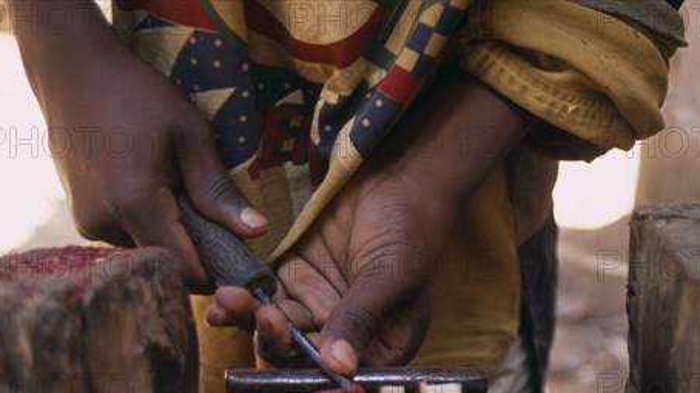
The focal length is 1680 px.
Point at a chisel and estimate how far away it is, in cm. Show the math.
Location: (242, 273)
Endpoints: (176, 194), (352, 390)
Size in pixels = √((352 - 176)² + (390 - 194)²) = 263 px
Physical size ≈ 19.2 cm
Depth = focal length · physical size / size in pixels = 1680 · 19.2 / 263 = 122.6 cm
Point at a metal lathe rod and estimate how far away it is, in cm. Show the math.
Location: (364, 376)
Endpoints: (225, 382), (484, 376)
Size in pixels = √((484 - 225)² + (382 - 376)²) = 259 px
Physical size ≈ 16.5 cm
Depth = focal length · physical size / size in pixels = 1680 · 16.5 / 259 = 107.0 cm
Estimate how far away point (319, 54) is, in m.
1.320
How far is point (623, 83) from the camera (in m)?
1.229
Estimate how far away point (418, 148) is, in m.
1.288
